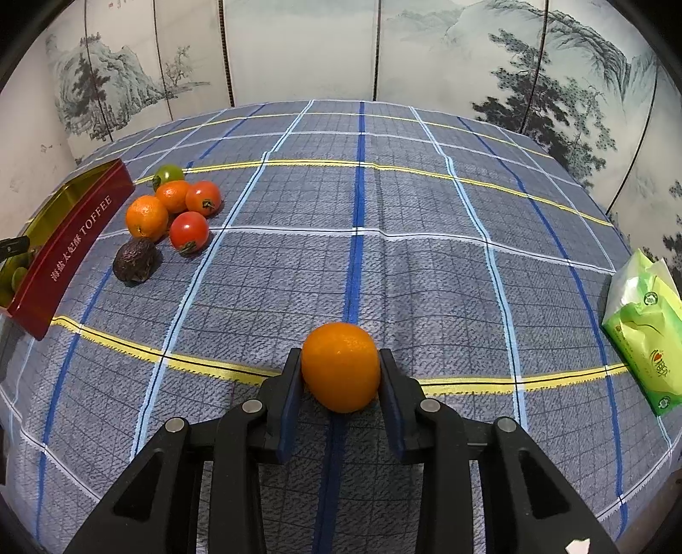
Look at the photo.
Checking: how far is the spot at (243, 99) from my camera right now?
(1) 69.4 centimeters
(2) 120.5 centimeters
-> (1) 69.4 centimeters
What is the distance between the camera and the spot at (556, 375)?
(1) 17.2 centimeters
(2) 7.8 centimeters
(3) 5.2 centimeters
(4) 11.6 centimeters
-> (4) 11.6 centimeters
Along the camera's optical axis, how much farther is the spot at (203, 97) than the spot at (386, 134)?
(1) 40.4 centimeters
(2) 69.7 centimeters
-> (1) 40.4 centimeters
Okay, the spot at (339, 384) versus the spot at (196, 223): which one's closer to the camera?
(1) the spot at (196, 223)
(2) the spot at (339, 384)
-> (2) the spot at (339, 384)
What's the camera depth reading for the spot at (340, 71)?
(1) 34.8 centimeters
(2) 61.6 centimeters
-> (2) 61.6 centimeters
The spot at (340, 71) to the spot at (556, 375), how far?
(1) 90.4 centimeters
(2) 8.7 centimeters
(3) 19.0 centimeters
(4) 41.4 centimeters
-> (1) 90.4 centimeters
